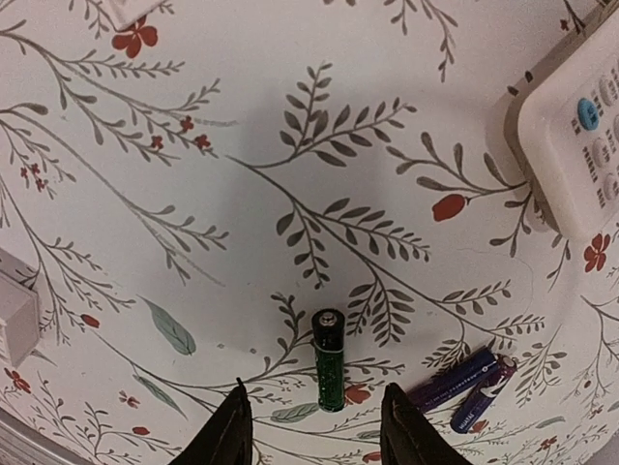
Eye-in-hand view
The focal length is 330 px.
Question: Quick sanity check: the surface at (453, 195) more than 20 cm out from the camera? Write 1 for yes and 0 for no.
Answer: 0

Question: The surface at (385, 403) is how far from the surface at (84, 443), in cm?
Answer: 18.4 cm.

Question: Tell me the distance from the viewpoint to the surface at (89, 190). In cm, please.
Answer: 8.5 cm.

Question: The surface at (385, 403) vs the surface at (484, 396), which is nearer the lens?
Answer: The surface at (385, 403).

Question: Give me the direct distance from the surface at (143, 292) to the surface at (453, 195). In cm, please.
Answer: 10.2 cm.

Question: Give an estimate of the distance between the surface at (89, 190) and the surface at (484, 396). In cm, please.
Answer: 16.5 cm.

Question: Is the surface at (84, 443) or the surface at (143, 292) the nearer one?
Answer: The surface at (143, 292).

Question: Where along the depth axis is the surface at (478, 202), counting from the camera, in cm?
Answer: 9.1 cm.

